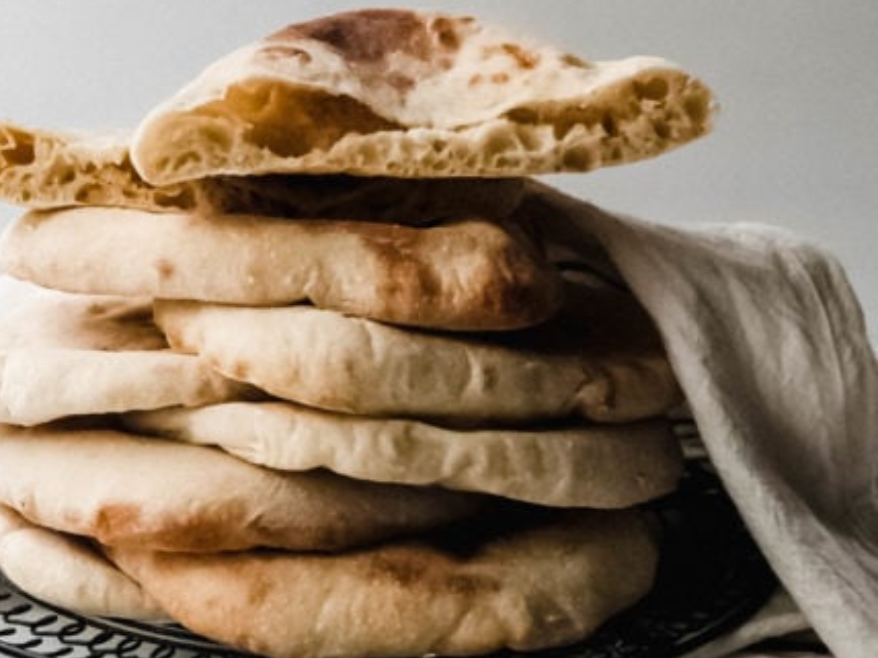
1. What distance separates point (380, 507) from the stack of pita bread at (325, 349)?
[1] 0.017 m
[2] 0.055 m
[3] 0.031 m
[2] 0.055 m
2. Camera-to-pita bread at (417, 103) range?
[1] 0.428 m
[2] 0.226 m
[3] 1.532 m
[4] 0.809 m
[4] 0.809 m
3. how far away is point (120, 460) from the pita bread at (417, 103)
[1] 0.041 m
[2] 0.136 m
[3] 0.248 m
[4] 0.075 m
[2] 0.136 m
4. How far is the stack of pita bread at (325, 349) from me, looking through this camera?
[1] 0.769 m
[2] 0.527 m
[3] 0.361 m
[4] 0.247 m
[1] 0.769 m
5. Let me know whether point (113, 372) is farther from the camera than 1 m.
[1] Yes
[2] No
[2] No
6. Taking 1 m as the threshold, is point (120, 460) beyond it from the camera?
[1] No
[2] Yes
[1] No
